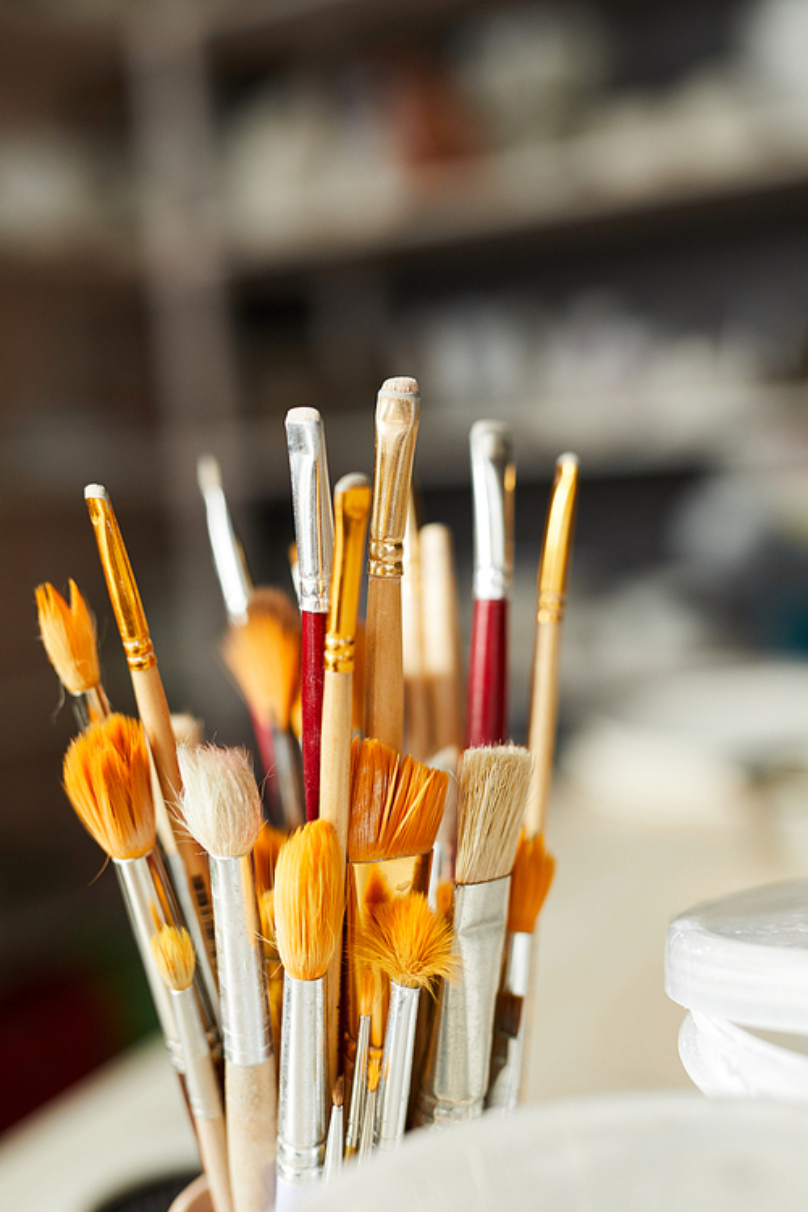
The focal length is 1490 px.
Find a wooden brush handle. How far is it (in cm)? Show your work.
Position in the image: (173, 791)
Edges: (144, 671), (215, 968)
Apparent span = √((215 − 144)² + (968 − 671)²) = 305 px
Real span ≈ 6.0 cm
Distance = focal length × real span / apparent span = 1490 × 6.0 / 305 = 29.3 cm
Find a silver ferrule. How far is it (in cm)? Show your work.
Position in the image: (467, 1009)
Edges: (445, 1122), (493, 879)
Apparent span = √((493 − 445)² + (1122 − 879)²) = 248 px
Real span ≈ 4.8 cm
Distance = focal length × real span / apparent span = 1490 × 4.8 / 248 = 28.8 cm
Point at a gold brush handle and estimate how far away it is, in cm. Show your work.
Position in the image: (388, 556)
Edges: (382, 740), (398, 378)
Apparent span = √((398 − 382)² + (740 − 378)²) = 362 px
Real span ≈ 6.8 cm
Distance = focal length × real span / apparent span = 1490 × 6.8 / 362 = 28.0 cm
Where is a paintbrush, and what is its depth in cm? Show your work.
Position in the image: (152, 718)
Edges: (99, 485), (215, 1004)
Apparent span = √((215 − 99)² + (1004 − 485)²) = 532 px
Real span ≈ 10.4 cm
Distance = focal length × real span / apparent span = 1490 × 10.4 / 532 = 29.1 cm
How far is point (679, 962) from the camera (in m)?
0.29
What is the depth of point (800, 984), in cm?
26.9
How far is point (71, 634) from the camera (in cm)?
29.6
